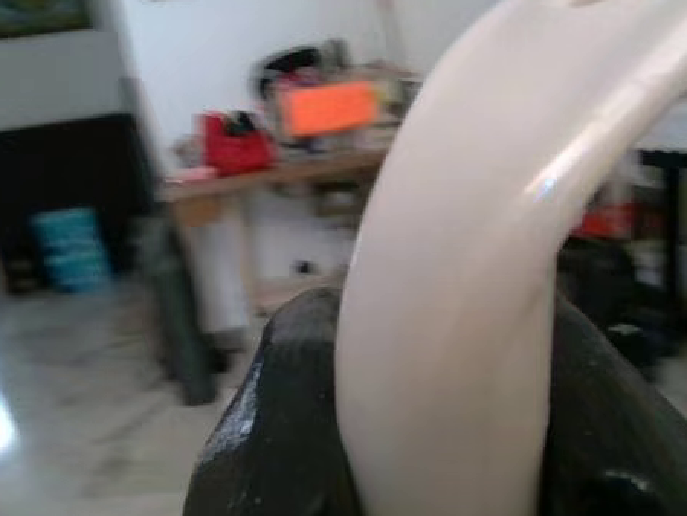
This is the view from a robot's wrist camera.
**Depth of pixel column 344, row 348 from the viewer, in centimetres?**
roughly 6.1 centimetres

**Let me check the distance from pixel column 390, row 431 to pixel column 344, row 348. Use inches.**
roughly 0.4 inches

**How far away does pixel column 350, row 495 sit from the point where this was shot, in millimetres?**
roughly 60 millimetres

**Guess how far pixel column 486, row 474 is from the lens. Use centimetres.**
roughly 5.7 centimetres

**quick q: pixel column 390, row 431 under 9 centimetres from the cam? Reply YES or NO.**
YES

